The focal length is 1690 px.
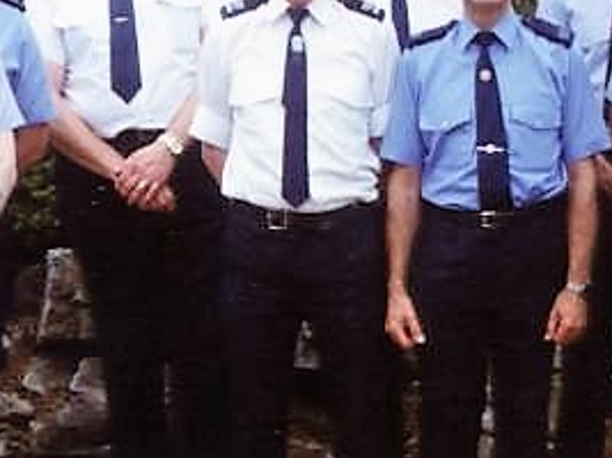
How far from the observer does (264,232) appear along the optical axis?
176 inches

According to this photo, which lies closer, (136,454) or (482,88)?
(482,88)

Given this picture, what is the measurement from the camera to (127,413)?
5.22 meters

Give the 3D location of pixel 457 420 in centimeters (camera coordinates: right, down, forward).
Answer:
(41, 51, 452)

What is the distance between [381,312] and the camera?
4542 millimetres

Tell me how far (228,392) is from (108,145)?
82cm

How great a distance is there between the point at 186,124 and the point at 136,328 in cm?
65

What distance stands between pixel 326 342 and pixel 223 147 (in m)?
0.60

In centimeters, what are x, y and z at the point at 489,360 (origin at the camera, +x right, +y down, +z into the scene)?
(49, 36, 453)

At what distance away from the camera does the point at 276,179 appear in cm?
445

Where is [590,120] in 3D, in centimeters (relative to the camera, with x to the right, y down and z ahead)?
(75, -29, 439)

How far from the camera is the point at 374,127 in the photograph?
179 inches

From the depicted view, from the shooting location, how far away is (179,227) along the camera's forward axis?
16.4 ft

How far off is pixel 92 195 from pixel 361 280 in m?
0.95

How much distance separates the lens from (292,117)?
4.45 metres

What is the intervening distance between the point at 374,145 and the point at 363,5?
1.25 feet

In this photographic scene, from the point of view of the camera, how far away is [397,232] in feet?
14.6

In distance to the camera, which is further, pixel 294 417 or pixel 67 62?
pixel 294 417

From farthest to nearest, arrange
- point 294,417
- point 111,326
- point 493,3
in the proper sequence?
1. point 294,417
2. point 111,326
3. point 493,3

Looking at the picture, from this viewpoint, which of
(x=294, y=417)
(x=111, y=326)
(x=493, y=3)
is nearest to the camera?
(x=493, y=3)

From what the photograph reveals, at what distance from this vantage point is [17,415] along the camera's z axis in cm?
607

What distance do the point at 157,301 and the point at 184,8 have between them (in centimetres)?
88
